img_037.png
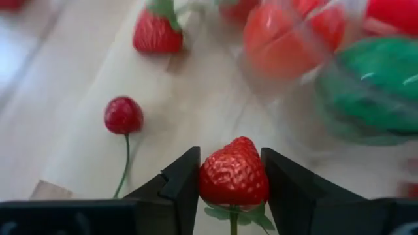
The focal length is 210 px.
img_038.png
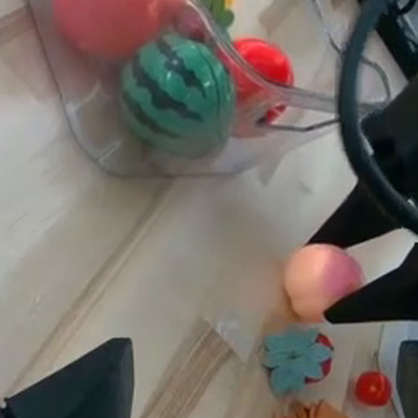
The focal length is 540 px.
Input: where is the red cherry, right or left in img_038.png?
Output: Right.
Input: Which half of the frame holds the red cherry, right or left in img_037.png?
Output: Left.
